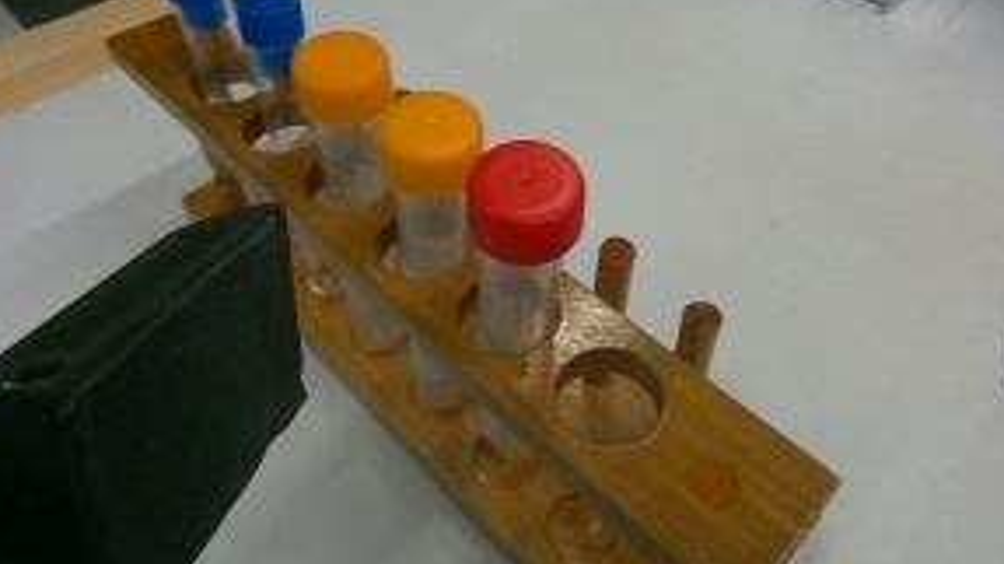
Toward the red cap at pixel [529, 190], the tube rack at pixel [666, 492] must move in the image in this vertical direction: up.
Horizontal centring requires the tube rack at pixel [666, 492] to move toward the left.
